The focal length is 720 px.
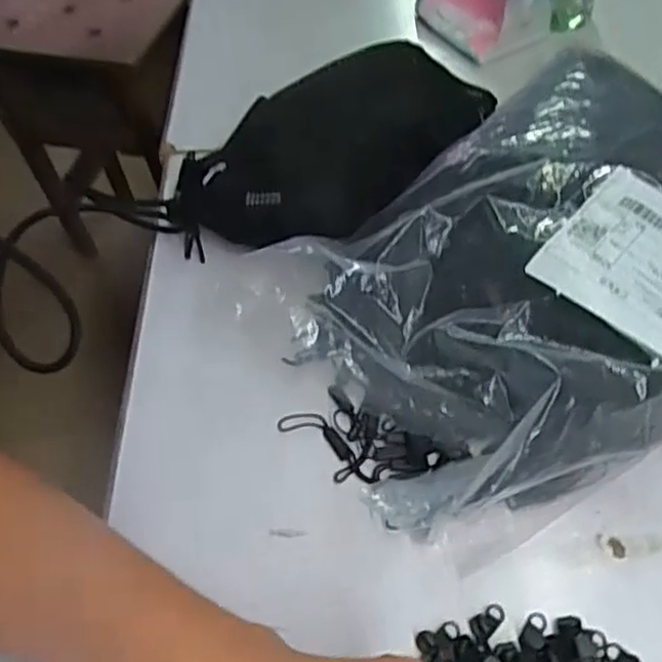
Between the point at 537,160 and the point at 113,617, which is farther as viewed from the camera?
the point at 537,160

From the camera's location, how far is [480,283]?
1.458ft

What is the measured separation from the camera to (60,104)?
1.246m

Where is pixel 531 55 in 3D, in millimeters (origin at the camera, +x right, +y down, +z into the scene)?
(209, -287, 723)

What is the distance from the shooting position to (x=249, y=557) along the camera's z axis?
44.4cm

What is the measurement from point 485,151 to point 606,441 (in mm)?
224

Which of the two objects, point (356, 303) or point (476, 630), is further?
point (356, 303)

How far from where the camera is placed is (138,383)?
515mm

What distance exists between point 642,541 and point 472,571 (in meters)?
0.104

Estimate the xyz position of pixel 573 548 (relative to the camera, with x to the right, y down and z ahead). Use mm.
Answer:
(145, 130, 422)

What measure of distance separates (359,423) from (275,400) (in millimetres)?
60

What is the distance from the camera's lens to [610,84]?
0.507m

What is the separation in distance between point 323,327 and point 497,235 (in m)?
0.130

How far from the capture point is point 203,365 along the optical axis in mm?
522

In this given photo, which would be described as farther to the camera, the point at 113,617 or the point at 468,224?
the point at 468,224

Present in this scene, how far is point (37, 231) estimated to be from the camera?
5.058ft

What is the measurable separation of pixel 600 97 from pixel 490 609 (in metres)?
0.352

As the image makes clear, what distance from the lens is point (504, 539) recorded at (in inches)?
16.76

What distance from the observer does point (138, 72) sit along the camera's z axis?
3.686 feet

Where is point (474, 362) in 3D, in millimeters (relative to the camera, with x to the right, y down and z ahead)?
(84, 18, 415)

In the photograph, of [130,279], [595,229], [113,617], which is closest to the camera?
[113,617]

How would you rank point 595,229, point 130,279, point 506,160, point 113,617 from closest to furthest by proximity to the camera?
point 113,617 < point 595,229 < point 506,160 < point 130,279

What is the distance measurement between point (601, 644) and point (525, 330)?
177 millimetres
